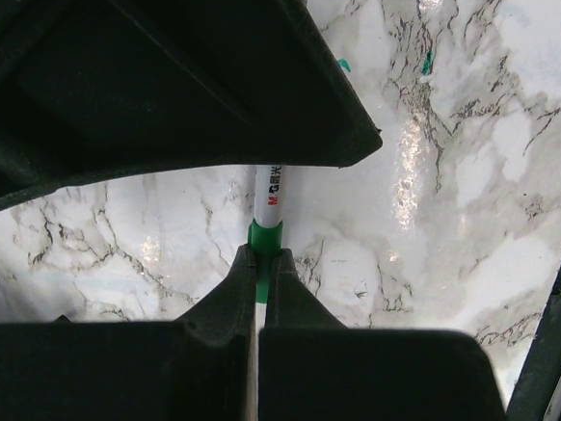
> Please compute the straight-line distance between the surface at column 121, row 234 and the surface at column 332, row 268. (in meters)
0.098 meters.
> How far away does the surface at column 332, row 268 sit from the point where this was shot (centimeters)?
17.4 centimeters.
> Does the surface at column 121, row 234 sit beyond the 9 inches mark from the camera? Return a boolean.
False
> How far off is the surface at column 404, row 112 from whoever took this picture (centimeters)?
14.5 centimeters.
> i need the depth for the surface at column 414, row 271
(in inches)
6.7 inches.
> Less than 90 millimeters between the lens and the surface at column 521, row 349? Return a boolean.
False
